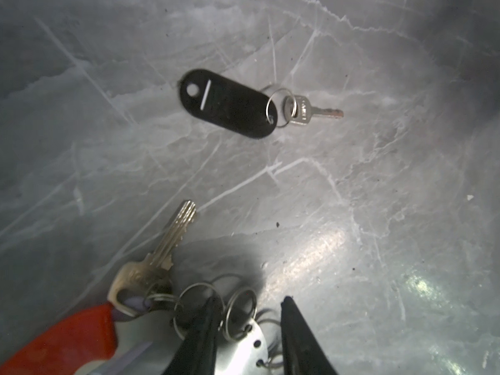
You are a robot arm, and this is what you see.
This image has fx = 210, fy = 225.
After a left-right flip of the picture, where would the brass-coloured key at 139,275 sit relative to the small silver key at 306,111: right or left? Answer: Right.
If the black key tag at 216,99 and the brass-coloured key at 139,275 were accidentally swapped, on which side of the brass-coloured key at 139,275 would the black key tag at 216,99 then be, right or left? Answer: Left.
If this photo were rotated 90 degrees counterclockwise, would the small silver key at 306,111 end up above or below the black key tag at 216,99? Answer: Above.
